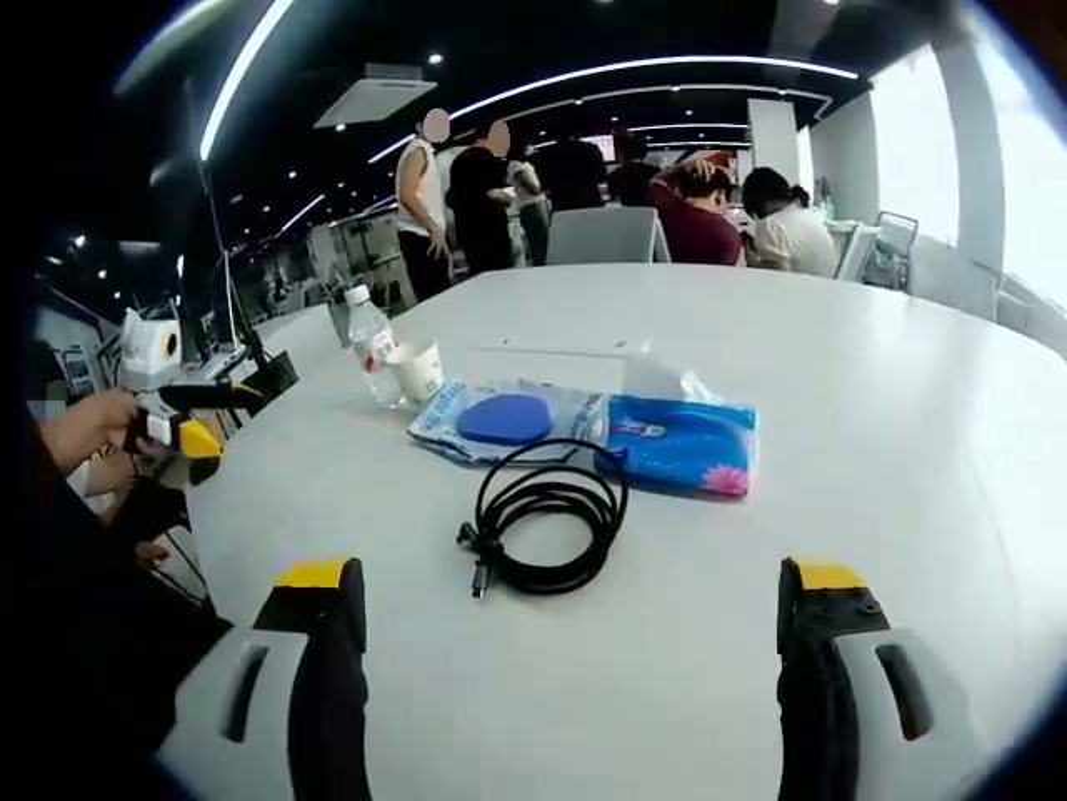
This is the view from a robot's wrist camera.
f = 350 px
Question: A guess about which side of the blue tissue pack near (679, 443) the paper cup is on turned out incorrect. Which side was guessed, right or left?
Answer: right

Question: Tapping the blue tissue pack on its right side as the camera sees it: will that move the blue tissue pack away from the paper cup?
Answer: no

